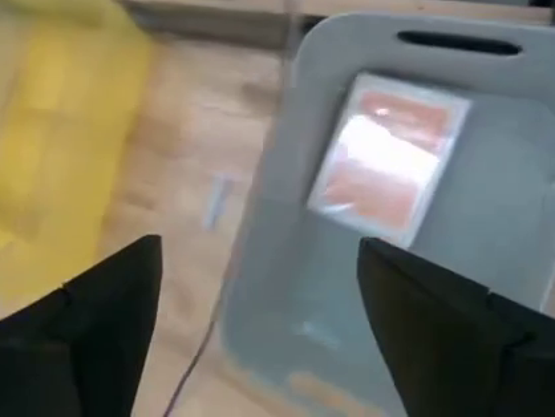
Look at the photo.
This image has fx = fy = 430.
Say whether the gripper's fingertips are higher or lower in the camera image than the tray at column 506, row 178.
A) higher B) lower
B) lower

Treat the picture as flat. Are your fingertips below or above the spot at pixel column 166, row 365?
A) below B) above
B) above

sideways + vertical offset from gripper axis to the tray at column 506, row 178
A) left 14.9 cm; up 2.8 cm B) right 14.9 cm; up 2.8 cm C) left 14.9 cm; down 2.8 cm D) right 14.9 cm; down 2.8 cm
D) right 14.9 cm; down 2.8 cm

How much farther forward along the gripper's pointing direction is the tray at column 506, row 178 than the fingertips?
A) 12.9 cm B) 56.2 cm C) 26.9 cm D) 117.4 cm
A) 12.9 cm

